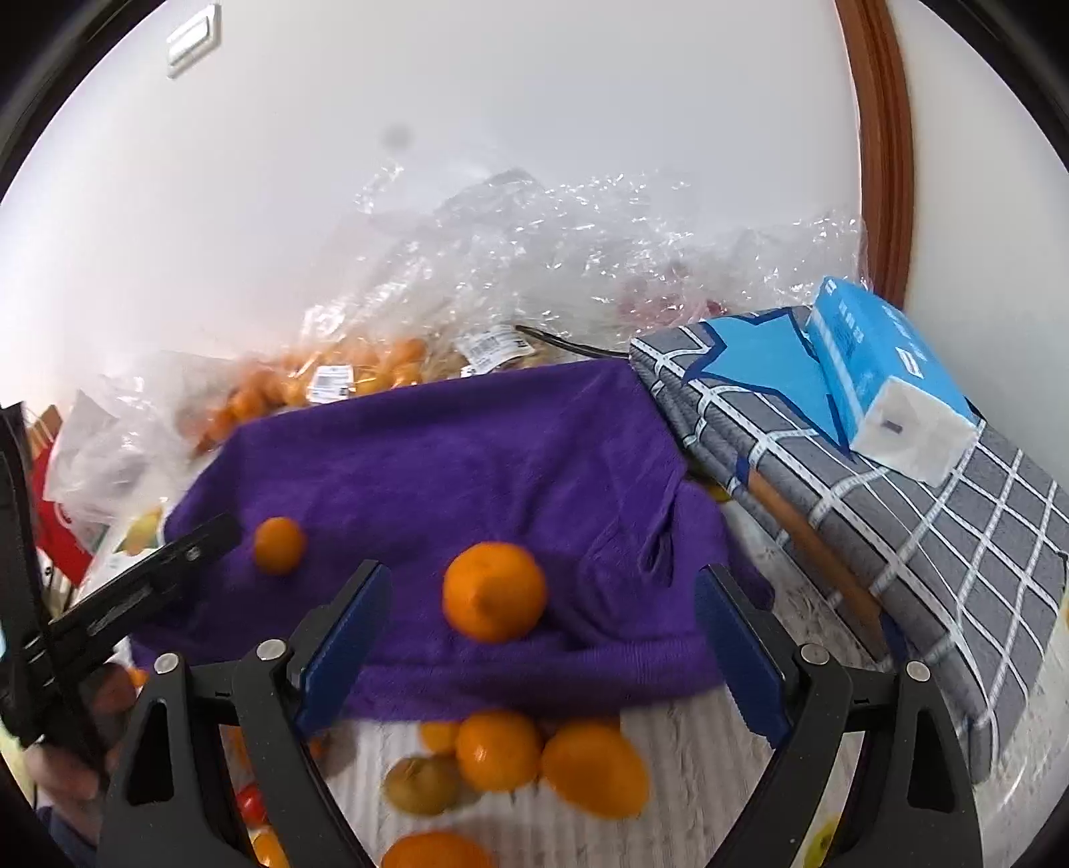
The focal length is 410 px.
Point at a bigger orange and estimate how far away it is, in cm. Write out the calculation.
Position in the image: (494, 591)
Edge pixels: (442, 592), (547, 592)
Size in pixels = 547 - 442 = 105 px
Physical size ≈ 4.2 cm
Distance from the camera = focal length × physical size / size in pixels = 410 × 4.2 / 105 = 16.4 cm
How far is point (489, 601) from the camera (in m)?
0.148
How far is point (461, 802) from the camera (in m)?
0.114
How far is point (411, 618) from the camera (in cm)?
17.7
